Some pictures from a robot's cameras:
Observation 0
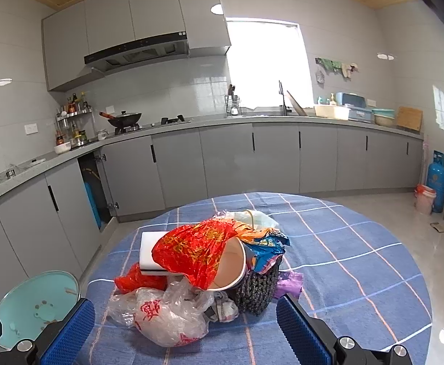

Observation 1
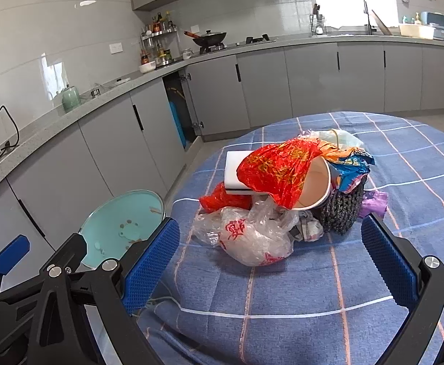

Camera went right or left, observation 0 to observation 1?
left
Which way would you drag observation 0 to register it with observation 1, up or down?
up
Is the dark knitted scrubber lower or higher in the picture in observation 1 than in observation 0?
higher
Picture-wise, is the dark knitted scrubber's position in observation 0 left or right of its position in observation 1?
left
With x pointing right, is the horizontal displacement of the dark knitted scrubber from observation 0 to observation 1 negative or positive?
positive
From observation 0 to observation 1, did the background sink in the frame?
no
